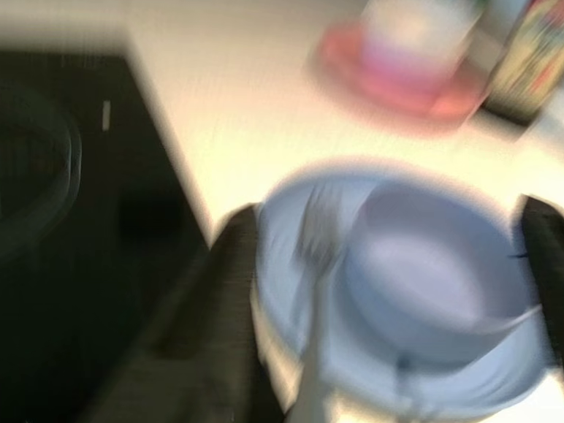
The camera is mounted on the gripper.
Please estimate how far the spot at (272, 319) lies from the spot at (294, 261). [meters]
Around 0.044 meters.
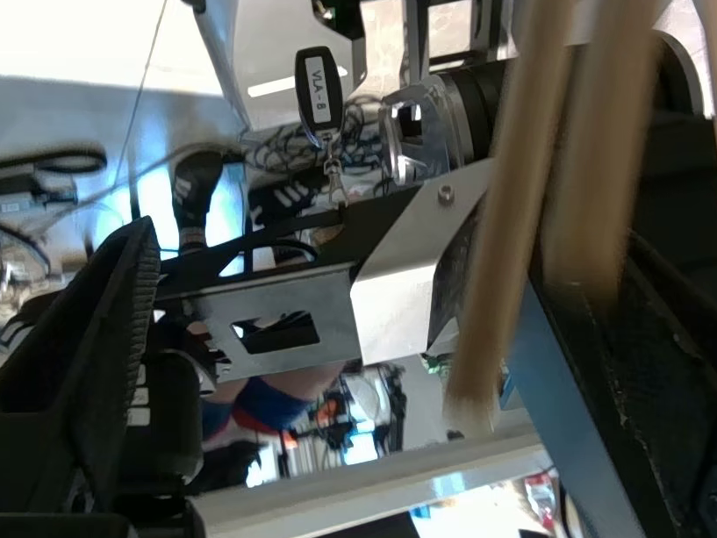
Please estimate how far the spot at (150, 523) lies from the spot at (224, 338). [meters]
Around 0.120 meters.
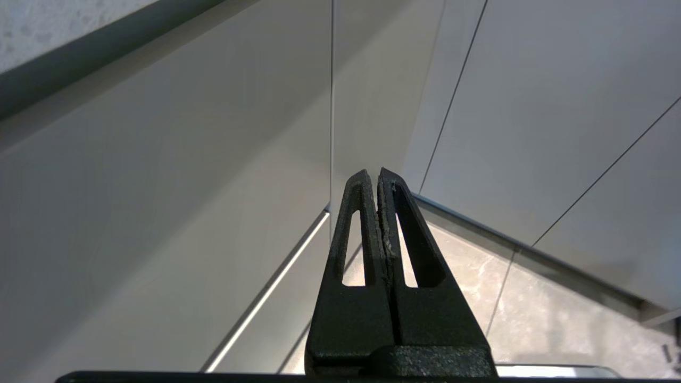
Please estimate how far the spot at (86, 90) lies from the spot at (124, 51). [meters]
Around 0.027 meters.
